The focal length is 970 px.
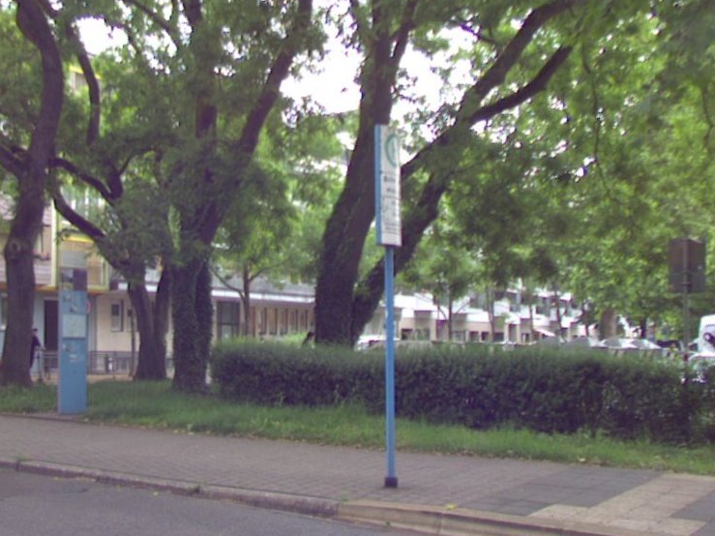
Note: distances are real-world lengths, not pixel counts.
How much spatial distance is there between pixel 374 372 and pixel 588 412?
123 inches

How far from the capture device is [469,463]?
36.6 ft

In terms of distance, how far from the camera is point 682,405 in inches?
552

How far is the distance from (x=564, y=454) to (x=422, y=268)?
507 inches

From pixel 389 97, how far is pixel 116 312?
3988 centimetres

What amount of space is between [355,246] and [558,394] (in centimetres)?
804

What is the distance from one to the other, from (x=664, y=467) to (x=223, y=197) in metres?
9.70

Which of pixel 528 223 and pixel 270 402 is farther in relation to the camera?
pixel 528 223

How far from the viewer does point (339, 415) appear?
14022mm

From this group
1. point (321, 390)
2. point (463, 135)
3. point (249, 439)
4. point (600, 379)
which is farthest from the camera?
point (463, 135)

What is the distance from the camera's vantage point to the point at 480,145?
68.5ft

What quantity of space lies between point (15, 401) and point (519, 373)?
9.17 meters

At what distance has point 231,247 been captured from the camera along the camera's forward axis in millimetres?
26653

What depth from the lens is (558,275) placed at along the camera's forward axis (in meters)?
22.9

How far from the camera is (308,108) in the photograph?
22371mm

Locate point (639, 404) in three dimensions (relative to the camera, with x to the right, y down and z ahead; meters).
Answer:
(3.84, 1.88, 14.45)

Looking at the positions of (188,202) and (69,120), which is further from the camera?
(69,120)

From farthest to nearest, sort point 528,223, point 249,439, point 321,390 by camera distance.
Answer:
point 528,223 > point 321,390 > point 249,439

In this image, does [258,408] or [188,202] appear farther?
[188,202]

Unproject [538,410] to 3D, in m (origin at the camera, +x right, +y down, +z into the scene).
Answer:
(2.51, 1.99, 14.46)

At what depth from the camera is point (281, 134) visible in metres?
23.9

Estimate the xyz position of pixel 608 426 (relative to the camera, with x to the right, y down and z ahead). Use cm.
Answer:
(337, 214, 1417)

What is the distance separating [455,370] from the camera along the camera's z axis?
49.5 feet
